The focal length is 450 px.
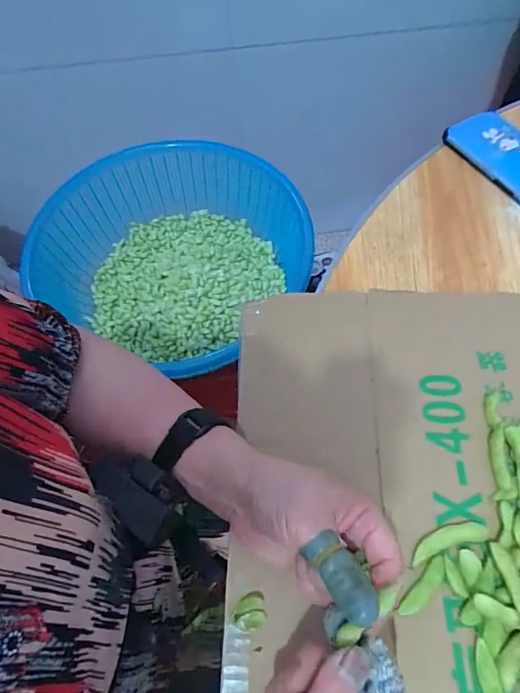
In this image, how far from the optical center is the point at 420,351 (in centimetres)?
39.0

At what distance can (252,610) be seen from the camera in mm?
310

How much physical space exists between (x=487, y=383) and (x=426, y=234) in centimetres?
16.7

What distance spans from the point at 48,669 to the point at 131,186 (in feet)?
2.16

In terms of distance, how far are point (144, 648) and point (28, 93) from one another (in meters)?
0.88

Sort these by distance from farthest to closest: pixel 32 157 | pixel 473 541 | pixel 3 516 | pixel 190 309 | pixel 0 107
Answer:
pixel 32 157, pixel 0 107, pixel 190 309, pixel 473 541, pixel 3 516

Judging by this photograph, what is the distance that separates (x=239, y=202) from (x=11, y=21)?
41.9cm

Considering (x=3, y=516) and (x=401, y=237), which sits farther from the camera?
(x=401, y=237)

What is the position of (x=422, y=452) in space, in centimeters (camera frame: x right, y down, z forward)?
(13.1, 8.5, 35.8)

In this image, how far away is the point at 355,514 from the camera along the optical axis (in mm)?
281

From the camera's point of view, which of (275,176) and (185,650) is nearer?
(185,650)

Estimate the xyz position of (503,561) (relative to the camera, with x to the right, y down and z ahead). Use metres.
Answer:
(0.171, 0.151, 0.314)

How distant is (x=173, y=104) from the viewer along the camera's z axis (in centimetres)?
88.0

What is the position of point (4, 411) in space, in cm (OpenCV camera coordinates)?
(-15.4, 3.9, 26.8)

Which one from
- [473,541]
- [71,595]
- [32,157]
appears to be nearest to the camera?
[71,595]

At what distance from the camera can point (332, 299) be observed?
418 millimetres

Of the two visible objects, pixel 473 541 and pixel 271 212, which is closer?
pixel 473 541

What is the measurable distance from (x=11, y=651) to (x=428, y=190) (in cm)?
52.5

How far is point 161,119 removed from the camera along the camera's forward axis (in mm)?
902

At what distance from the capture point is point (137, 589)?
0.41 m

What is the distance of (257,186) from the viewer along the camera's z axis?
70.5 cm

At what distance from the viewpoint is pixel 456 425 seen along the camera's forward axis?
14.41 inches

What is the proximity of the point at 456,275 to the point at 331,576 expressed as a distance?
31.3cm
